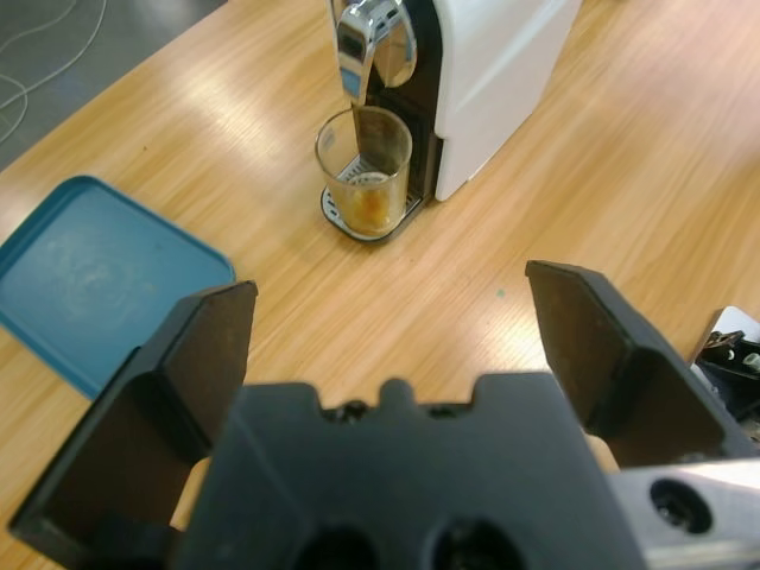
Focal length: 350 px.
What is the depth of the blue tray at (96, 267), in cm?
32.9
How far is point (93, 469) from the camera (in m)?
0.058
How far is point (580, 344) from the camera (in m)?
0.087
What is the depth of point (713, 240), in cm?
35.4
